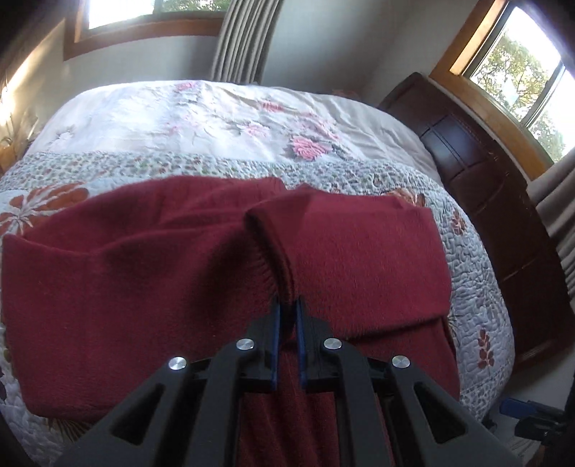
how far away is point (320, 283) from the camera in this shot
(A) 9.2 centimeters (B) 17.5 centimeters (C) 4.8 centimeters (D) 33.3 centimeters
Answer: (B) 17.5 centimeters
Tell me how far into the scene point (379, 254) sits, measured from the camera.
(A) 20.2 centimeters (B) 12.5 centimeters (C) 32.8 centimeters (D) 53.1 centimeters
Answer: (A) 20.2 centimeters
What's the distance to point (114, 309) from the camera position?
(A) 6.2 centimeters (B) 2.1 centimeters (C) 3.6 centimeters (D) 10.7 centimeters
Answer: (D) 10.7 centimeters
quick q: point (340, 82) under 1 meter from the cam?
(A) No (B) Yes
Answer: (A) No
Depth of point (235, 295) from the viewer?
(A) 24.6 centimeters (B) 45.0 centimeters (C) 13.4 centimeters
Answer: (C) 13.4 centimeters
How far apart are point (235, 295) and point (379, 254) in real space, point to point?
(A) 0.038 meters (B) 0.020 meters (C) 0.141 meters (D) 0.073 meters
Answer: (C) 0.141 meters
